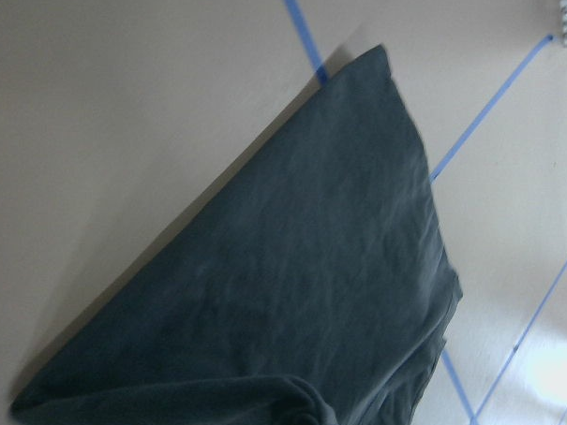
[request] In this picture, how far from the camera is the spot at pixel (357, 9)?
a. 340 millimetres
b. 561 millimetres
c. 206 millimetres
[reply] a
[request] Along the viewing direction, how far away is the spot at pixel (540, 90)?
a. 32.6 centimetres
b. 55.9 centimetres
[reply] b
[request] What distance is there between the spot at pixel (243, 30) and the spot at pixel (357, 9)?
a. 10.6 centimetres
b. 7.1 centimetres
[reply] a
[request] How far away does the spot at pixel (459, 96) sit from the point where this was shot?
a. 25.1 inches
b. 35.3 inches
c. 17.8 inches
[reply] c
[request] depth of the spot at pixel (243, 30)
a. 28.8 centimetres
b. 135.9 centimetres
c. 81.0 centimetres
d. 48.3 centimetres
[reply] a
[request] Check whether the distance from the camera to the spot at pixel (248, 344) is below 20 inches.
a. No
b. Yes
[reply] b
